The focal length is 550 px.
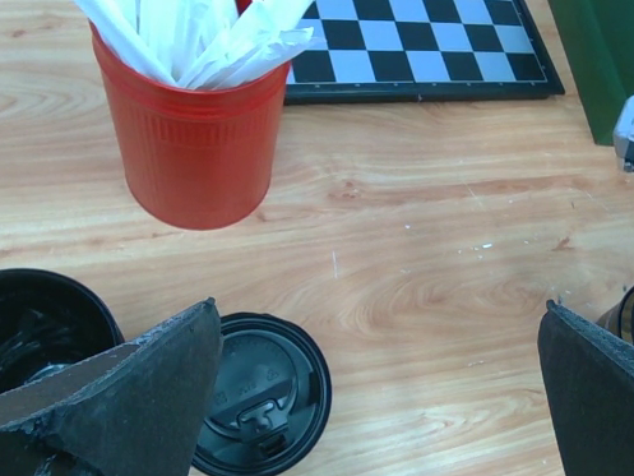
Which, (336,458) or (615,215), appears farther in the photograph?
(615,215)

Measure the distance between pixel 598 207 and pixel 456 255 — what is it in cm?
16.3

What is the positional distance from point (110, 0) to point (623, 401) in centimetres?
24.9

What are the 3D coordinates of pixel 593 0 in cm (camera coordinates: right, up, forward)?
(27.8, 24.0, 52.7)

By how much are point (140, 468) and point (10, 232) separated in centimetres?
33.8

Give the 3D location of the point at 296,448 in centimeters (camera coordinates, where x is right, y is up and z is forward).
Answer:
(-1.1, -11.8, 30.9)

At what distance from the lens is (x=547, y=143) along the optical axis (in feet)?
1.68

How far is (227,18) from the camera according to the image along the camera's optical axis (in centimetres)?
31.3

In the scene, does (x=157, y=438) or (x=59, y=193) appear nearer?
(x=157, y=438)

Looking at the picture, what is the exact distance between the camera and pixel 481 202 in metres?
0.47

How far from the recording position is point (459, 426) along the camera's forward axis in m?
0.38

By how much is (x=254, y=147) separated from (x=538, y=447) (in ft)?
0.95

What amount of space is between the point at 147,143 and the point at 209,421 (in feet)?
0.53

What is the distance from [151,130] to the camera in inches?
12.49

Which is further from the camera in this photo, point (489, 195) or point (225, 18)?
point (489, 195)

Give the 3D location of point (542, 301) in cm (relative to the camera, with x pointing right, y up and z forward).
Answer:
(18.7, -5.3, 43.5)

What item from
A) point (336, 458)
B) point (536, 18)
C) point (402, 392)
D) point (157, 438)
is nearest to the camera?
point (157, 438)

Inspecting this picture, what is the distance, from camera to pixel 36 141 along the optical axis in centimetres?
42.5

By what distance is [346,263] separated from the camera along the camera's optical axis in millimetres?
422

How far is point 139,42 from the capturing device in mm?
264

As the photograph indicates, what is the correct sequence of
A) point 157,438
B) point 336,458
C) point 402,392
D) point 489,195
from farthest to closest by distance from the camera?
1. point 489,195
2. point 402,392
3. point 336,458
4. point 157,438

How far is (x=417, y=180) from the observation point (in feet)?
1.53

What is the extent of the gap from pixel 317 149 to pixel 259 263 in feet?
0.37
